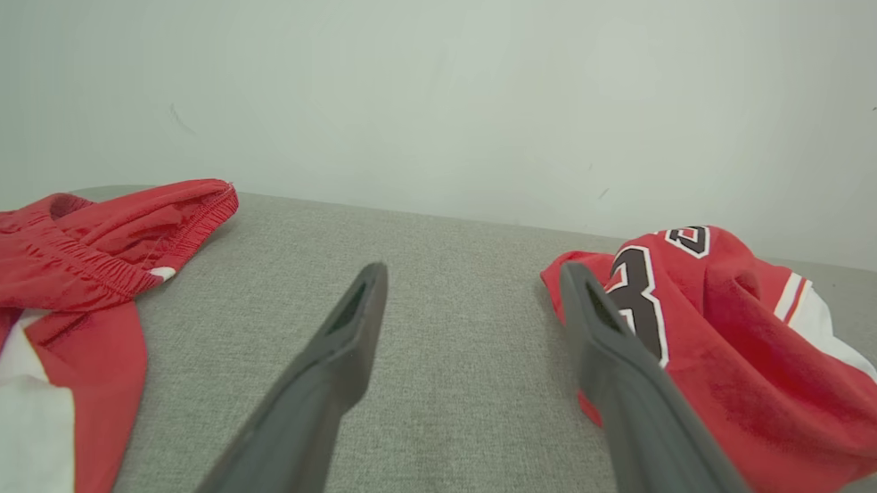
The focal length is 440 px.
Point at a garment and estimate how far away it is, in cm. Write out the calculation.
Location: (790, 399)
Edge pixels: (624, 245), (874, 471)
Apparent size = √((874 − 624)² + (471 − 245)²) = 337 px
Real size ≈ 15.6 cm
Distance = focal length × real size / apparent size = 440 × 15.6 / 337 = 20.4 cm
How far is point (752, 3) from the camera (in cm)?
53.6
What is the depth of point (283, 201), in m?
0.416
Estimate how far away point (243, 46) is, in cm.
50.1
